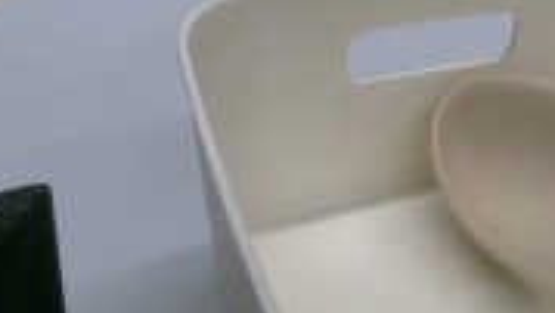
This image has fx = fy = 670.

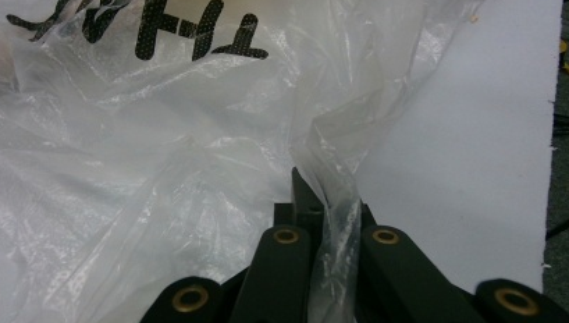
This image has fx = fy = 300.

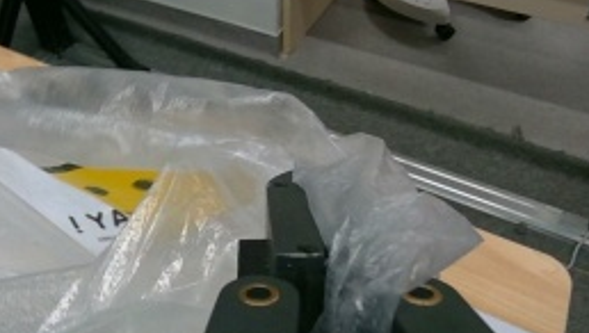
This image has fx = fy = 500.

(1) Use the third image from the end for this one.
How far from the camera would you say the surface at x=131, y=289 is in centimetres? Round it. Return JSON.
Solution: {"estimate_cm": 24}
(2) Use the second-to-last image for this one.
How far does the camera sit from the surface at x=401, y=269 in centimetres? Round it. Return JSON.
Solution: {"estimate_cm": 6}
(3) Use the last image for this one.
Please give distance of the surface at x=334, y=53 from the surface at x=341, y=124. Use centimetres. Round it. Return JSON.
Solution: {"estimate_cm": 34}
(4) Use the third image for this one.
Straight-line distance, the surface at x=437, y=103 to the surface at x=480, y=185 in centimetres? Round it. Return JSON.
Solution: {"estimate_cm": 32}
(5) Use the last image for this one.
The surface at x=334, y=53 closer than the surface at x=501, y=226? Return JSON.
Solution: {"estimate": false}
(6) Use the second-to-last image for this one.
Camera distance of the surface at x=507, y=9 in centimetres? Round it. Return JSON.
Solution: {"estimate_cm": 16}
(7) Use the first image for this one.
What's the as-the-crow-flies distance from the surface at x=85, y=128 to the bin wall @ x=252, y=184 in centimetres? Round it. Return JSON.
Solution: {"estimate_cm": 10}
